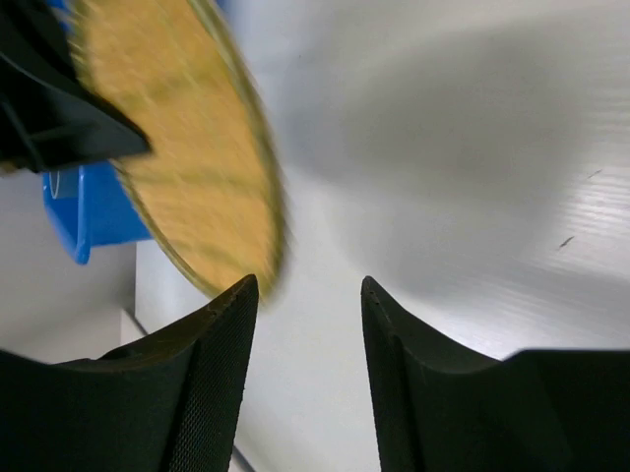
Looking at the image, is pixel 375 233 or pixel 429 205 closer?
pixel 429 205

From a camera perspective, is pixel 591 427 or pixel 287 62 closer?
pixel 591 427

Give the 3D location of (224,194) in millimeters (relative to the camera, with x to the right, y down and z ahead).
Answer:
(-46, -18, 180)

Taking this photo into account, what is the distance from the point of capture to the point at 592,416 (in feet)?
0.100

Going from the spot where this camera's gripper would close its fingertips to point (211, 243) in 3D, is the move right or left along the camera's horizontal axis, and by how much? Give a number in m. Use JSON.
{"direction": "left", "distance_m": 0.054}

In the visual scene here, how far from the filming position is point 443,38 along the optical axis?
0.245 m

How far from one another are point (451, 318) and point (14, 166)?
292 mm

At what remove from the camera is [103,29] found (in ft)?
0.620

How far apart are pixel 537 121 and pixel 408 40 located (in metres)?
0.111

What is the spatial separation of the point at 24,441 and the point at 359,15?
1.073 feet

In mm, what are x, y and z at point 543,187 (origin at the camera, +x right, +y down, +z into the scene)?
(117, -24, 204)

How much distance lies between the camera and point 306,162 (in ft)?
1.164

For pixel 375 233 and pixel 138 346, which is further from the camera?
pixel 375 233

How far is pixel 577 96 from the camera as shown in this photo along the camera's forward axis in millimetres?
191

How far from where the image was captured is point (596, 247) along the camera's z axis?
7.37 inches

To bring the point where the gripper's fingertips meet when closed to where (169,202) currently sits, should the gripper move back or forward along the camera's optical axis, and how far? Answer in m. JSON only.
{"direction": "forward", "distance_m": 0.077}

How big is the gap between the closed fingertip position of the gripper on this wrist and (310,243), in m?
0.207

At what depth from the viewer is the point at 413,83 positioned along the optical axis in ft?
0.865

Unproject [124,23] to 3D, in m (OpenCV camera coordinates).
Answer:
(-0.092, -0.097, 0.176)

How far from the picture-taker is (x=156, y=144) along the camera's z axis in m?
0.214

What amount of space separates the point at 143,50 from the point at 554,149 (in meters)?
0.210

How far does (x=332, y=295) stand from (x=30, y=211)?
0.665m

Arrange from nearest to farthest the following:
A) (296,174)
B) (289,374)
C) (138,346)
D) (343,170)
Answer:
(138,346) → (343,170) → (296,174) → (289,374)

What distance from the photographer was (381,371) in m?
0.097

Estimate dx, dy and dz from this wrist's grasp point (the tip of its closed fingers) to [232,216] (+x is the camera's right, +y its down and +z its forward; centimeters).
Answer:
(-3.7, -2.7, 3.3)

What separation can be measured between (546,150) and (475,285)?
0.283 ft

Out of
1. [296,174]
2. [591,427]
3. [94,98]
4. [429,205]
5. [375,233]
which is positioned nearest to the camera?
[591,427]
